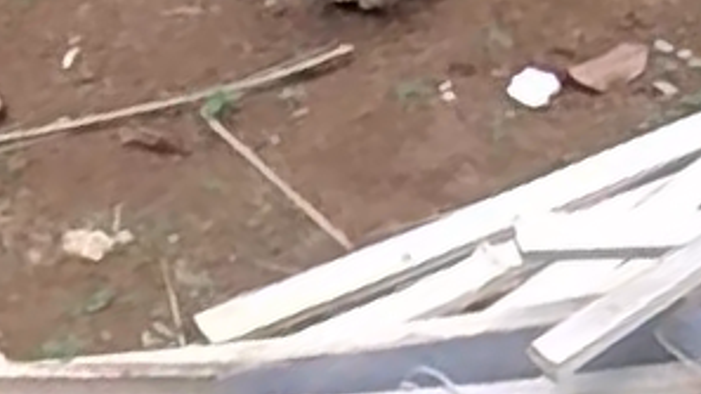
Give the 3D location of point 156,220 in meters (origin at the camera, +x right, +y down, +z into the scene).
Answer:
(-0.157, 0.019, 1.130)

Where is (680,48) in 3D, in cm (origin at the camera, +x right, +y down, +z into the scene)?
(30.5, -13.7, 129.2)

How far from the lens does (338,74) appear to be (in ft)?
4.17

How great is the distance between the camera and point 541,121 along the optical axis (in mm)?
1226

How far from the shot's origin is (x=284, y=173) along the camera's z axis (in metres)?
1.18

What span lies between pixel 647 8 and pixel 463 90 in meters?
0.22

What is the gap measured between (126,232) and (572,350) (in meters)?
0.45

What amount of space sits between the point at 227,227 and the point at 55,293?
0.15 metres

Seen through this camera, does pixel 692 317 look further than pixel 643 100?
No

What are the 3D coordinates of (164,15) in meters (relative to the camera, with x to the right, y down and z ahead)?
(-0.181, -0.176, 1.351)

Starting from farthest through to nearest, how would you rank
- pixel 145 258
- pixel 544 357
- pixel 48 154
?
pixel 48 154 > pixel 145 258 > pixel 544 357

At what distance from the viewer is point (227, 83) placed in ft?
4.17

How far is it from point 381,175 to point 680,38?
0.34m

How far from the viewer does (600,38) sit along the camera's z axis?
130.8 cm

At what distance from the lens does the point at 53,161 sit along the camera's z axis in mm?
1193

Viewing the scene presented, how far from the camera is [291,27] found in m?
1.33

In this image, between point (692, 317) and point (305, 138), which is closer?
point (692, 317)

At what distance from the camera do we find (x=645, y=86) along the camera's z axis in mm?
1248

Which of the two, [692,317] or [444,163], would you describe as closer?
[692,317]

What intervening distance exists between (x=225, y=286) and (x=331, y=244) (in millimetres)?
92

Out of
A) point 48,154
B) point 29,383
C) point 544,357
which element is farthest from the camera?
point 48,154

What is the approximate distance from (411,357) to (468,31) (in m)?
0.50

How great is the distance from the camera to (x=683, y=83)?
1.25m
